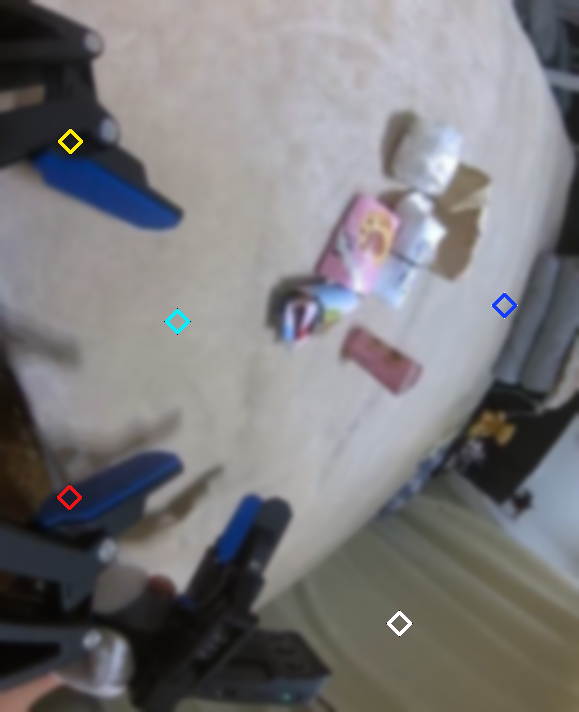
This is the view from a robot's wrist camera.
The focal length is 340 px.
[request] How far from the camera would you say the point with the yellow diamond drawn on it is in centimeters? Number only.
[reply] 5.8
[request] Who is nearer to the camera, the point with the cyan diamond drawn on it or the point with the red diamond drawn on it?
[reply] point with the red diamond drawn on it
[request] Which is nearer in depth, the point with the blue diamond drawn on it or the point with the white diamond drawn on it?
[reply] point with the blue diamond drawn on it
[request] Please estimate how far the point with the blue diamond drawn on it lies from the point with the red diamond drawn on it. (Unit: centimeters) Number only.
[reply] 98.7
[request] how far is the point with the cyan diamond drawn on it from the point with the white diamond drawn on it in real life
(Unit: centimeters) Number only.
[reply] 163.9
